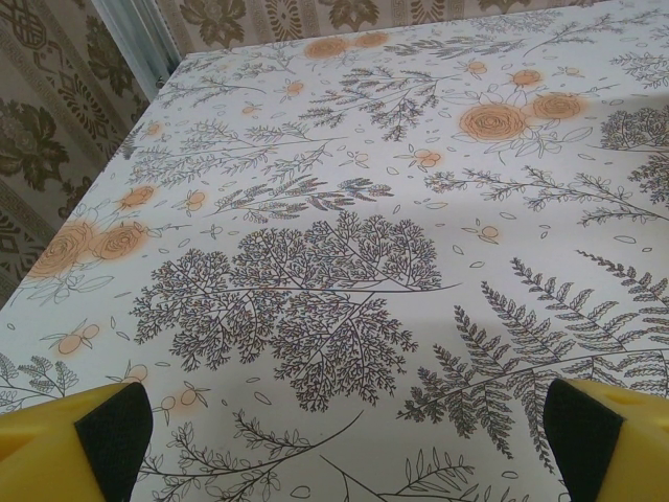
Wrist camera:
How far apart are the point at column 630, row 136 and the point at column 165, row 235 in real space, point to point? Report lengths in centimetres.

They're about 27 centimetres apart.

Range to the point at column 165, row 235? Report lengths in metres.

Maybe 0.24 metres.

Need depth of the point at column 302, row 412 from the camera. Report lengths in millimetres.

I'd say 161 millimetres.

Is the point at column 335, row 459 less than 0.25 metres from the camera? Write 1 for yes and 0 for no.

1

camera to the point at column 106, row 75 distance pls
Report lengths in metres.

I'd say 0.39 metres.

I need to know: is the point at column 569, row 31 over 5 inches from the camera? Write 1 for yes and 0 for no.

1

